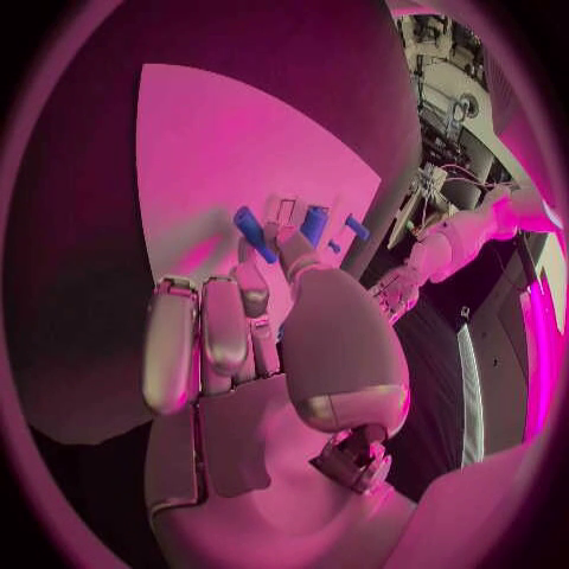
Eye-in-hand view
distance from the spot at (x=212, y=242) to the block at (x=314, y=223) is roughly 4 inches
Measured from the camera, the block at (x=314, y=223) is 7 inches away.
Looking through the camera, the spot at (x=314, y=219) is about 6 inches away.
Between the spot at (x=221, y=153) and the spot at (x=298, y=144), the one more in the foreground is the spot at (x=221, y=153).
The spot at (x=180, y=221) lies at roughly 4 inches from the camera.
